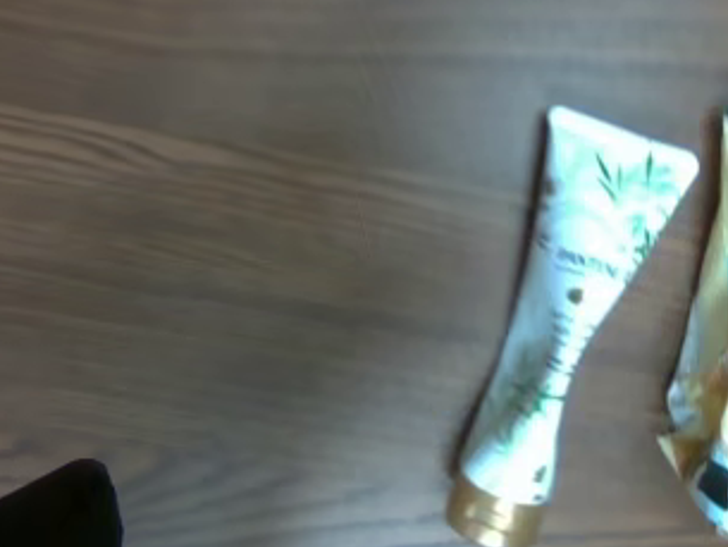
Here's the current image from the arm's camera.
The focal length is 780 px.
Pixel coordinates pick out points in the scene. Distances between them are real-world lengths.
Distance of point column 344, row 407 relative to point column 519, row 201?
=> About 140mm, straight-line.
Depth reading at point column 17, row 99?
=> About 401mm.
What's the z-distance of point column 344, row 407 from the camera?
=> The depth is 417mm.
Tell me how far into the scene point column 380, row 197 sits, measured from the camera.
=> It's 398mm away.
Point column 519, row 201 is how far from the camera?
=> Point column 519, row 201 sits about 394mm away.
